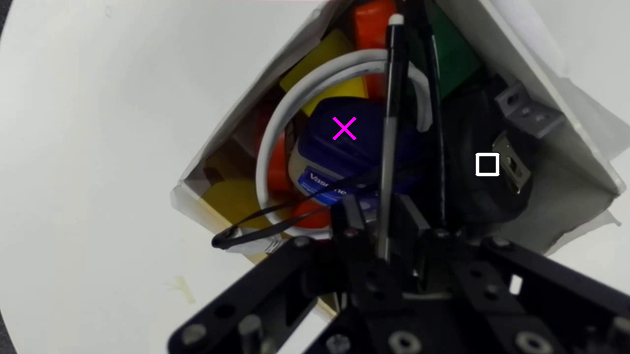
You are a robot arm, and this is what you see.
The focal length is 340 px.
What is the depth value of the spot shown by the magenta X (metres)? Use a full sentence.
The distance between the lens and the spot shown by the magenta X is 0.173 m.
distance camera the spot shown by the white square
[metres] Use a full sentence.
The distance from the camera to the spot shown by the white square is 0.178 m.
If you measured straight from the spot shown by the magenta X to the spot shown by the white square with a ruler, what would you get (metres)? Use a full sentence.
The distance of the spot shown by the magenta X from the spot shown by the white square is about 0.078 m.
